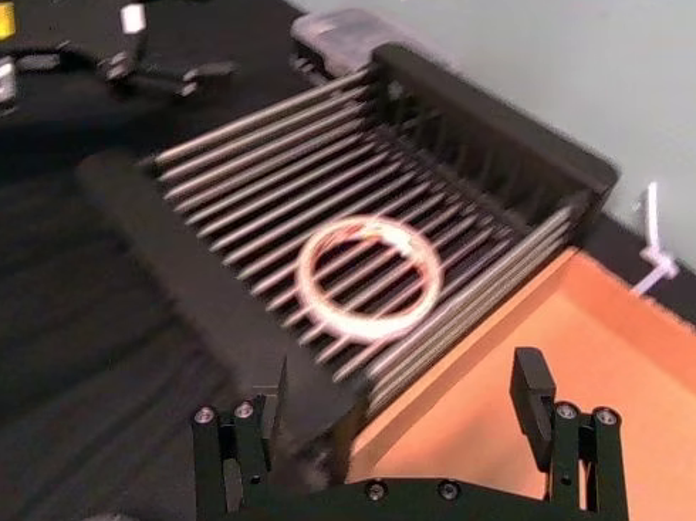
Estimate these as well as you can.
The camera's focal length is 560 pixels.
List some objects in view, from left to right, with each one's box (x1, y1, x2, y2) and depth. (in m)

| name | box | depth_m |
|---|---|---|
| black metal dish rack | [81, 45, 618, 477] | 0.399 |
| clear plastic container | [291, 9, 455, 77] | 0.536 |
| white zip tie | [632, 182, 679, 295] | 0.407 |

